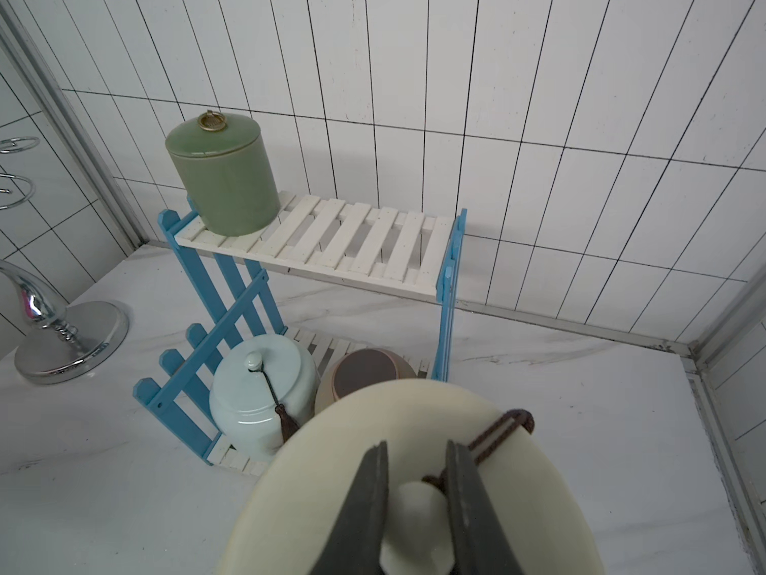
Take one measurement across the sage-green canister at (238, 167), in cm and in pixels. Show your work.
Real span: about 7.8 cm
Opposite edges: (186, 191), (267, 155)
Apparent span = sqrt((267 - 186)^2 + (191 - 155)^2) = 89 px
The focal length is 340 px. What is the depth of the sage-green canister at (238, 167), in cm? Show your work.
Distance from the camera = focal length * real span / apparent span = 340 * 7.8 / 89 = 29.8 cm
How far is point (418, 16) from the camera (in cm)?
41.3
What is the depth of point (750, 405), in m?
0.504
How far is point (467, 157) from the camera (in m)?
0.504
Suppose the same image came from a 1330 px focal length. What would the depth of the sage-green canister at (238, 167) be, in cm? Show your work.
Distance from the camera = focal length * real span / apparent span = 1330 * 7.8 / 89 = 116.6 cm
